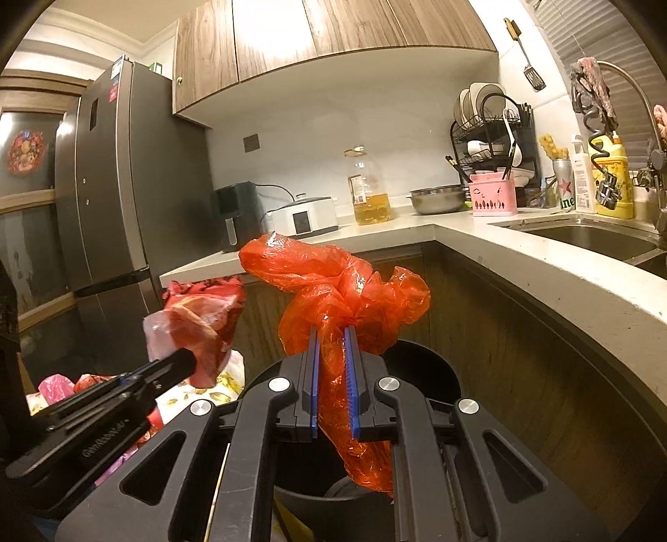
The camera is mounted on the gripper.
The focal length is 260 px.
In this image, the depth of the spot at pixel (527, 217) is roughly 54.5 centimetres.
In terms of distance to the camera, between the spot at pixel (500, 376) and the spot at pixel (236, 62) the larger belongs to the spot at pixel (236, 62).
For the spot at pixel (457, 139) versus the spot at pixel (498, 336), closer to the camera is the spot at pixel (498, 336).
In this image, the depth of the spot at pixel (226, 81) is roughly 81.4 centimetres.
The range from the camera to the spot at pixel (404, 197) is 119.8 centimetres.
The actual distance between the spot at pixel (500, 376) and the spot at pixel (457, 139) is close to 115.0 centimetres.
The vector from the spot at pixel (498, 336) to the spot at pixel (226, 81) has a length of 128.1 centimetres.
